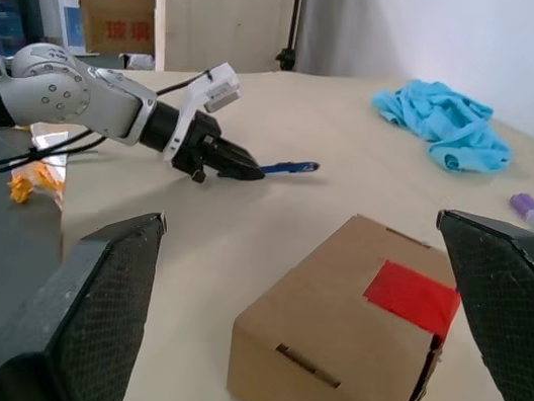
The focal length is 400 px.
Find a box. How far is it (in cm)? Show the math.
Pixel: (329, 363)
Edge pixels: (259, 297), (430, 374)
Size in the image = sqrt((430 - 259)**2 + (374 - 297)**2) = 188 px
Real size ~ 9.4 cm
Depth = focal length * real size / size in the image = 400 * 9.4 / 188 = 20.0 cm
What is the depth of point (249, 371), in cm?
20.9
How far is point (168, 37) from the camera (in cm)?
109.8
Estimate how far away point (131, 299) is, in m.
0.079
